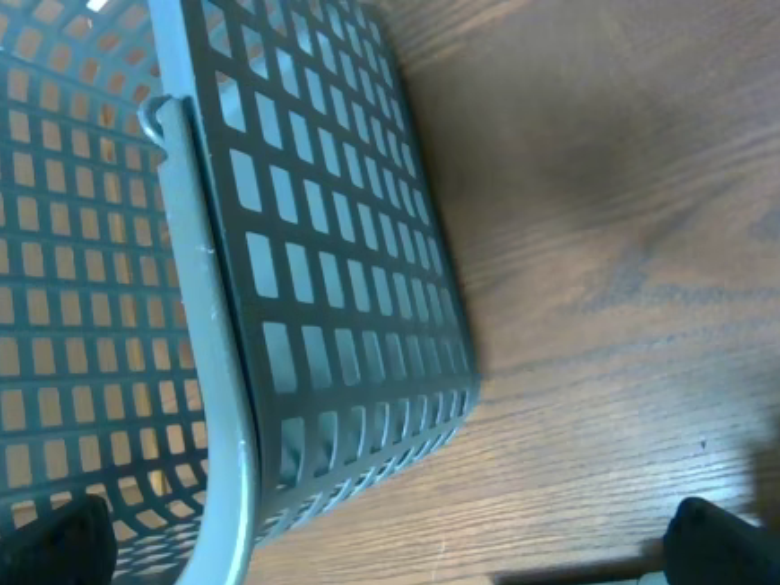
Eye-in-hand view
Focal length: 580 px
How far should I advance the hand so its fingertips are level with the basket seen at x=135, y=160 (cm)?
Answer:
38.6
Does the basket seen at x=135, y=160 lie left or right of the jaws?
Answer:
left
